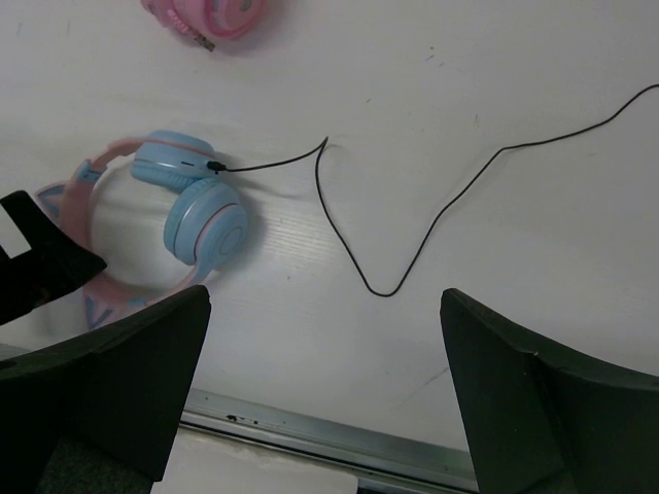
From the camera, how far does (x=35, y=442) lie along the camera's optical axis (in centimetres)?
6.6

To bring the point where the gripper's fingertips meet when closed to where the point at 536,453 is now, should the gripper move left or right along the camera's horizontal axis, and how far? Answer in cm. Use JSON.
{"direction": "right", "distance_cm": 4.3}

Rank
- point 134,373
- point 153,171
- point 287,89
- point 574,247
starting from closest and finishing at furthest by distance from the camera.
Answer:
point 134,373, point 153,171, point 574,247, point 287,89

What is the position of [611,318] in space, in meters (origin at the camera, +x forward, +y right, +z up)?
(0.397, 0.271, -0.074)

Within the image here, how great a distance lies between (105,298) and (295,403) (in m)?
0.230

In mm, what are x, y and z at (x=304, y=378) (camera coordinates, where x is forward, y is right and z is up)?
(421, -36, -140)

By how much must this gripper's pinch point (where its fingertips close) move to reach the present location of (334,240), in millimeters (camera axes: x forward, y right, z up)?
(281, 1, 23)

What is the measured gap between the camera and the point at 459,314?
125mm

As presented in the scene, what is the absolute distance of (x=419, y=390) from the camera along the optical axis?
408 mm

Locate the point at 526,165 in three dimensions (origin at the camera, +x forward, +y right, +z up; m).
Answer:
(0.418, 0.196, 0.082)

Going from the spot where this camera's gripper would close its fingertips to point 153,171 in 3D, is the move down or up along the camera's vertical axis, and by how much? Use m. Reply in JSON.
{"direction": "up", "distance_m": 0.088}

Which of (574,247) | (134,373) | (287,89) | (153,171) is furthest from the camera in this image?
(287,89)

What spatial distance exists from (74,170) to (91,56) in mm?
140

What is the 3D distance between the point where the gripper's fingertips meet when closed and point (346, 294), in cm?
27.7

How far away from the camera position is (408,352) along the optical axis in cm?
41.3

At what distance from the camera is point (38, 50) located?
0.485 m

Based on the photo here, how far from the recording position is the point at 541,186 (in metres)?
0.415

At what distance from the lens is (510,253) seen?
1.351ft

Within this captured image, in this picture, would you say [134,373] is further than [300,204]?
No

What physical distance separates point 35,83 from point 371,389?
0.529 m

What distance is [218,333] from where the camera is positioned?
17.09 inches

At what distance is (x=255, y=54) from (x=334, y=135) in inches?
5.27

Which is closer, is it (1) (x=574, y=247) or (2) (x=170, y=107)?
(1) (x=574, y=247)

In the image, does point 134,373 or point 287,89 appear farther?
point 287,89

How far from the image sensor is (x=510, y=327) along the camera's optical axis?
102 millimetres

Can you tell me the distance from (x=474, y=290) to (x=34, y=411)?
0.395 m

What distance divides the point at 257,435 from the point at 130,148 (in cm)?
33.7
